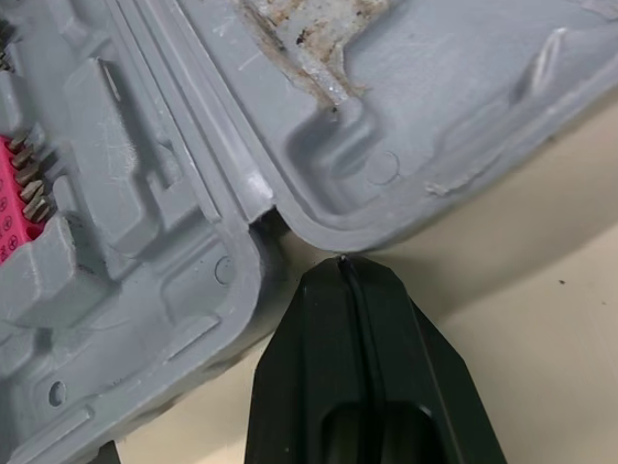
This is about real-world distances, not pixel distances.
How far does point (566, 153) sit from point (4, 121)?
0.182 meters

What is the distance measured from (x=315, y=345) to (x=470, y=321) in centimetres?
5.4

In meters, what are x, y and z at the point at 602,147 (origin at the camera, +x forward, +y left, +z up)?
(0.091, -0.061, 0.018)

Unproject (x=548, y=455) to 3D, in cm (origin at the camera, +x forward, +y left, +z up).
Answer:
(9.3, -5.1, -4.8)

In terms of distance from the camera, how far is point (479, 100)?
9.9 cm

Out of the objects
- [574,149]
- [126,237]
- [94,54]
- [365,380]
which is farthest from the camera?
[94,54]

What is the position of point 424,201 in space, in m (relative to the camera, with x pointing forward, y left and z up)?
(0.080, -0.021, 0.006)

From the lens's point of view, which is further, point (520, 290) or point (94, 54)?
point (94, 54)

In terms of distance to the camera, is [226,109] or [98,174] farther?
[98,174]

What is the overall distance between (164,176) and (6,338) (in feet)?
0.269

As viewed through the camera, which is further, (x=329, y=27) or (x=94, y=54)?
(x=94, y=54)

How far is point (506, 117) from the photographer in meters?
0.078

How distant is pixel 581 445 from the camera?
0.091m

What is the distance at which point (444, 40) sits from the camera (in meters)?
0.105

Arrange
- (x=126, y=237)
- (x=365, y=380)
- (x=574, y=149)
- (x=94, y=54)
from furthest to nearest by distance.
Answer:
(x=94, y=54), (x=126, y=237), (x=574, y=149), (x=365, y=380)

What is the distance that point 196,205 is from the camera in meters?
0.117

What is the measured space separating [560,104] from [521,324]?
53 millimetres

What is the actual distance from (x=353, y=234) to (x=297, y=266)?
0.086 ft

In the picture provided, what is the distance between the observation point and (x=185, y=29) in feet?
0.372

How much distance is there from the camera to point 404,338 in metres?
0.067

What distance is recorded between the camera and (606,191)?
0.308 ft

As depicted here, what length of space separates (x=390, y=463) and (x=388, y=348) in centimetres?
1.6

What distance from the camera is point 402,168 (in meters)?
0.102
